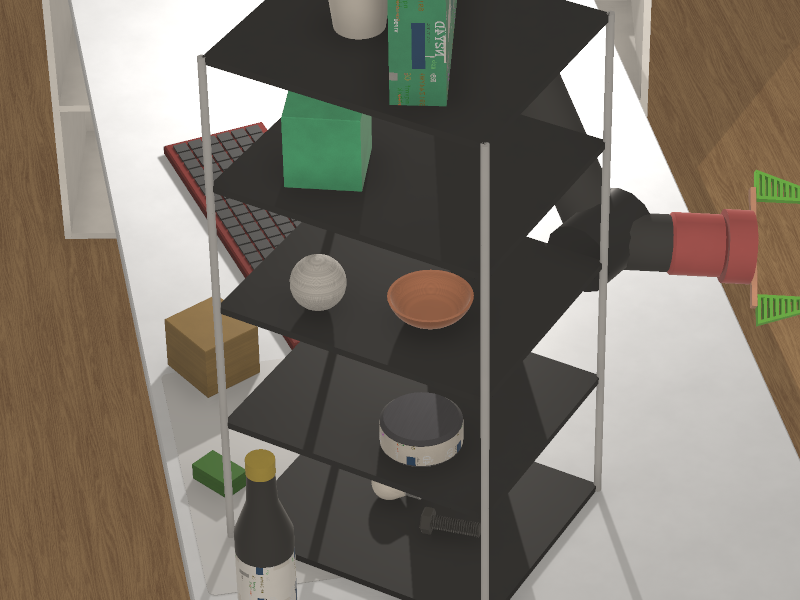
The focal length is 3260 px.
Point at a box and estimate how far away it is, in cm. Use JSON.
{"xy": [324, 145], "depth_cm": 312.6}
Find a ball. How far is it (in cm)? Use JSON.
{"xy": [318, 282], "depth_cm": 321.2}
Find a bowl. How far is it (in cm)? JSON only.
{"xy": [430, 298], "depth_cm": 325.6}
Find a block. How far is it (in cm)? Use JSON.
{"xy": [214, 474], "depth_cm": 349.2}
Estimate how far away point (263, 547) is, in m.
3.217
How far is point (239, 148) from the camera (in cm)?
398.6
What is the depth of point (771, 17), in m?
5.575
